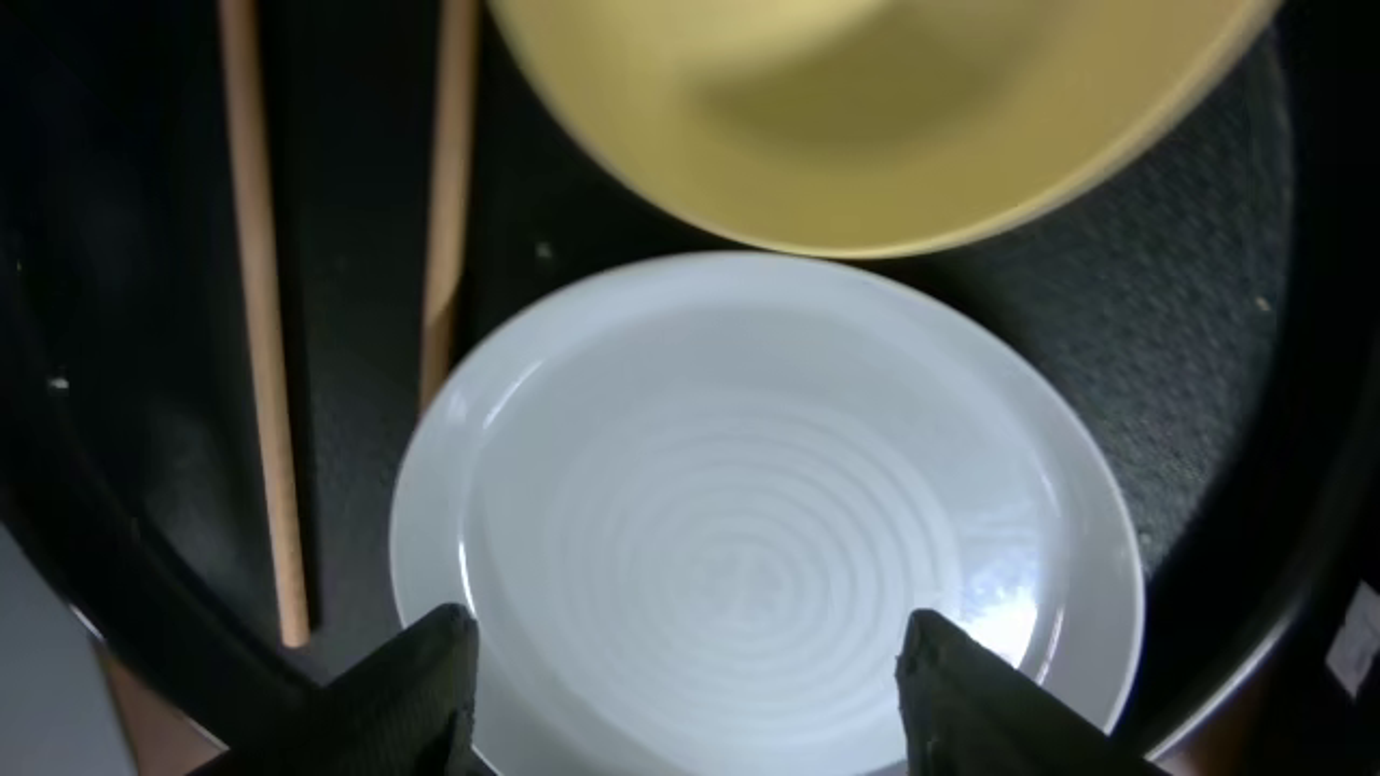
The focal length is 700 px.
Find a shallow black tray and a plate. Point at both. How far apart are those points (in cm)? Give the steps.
Shallow black tray: at (1171, 294), depth ≈ 15.1 cm
Plate: at (744, 460), depth ≈ 18.1 cm
Gap across the image ≈ 9.8 cm
Depth gap = 18.1 - 15.1 = 3.0 cm
Distance = √(gap across the image² + depth gap²) = √(9.8² + 3.0²) = 10.2 cm
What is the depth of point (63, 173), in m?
0.191
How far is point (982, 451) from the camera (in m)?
0.169
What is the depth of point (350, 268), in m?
0.186
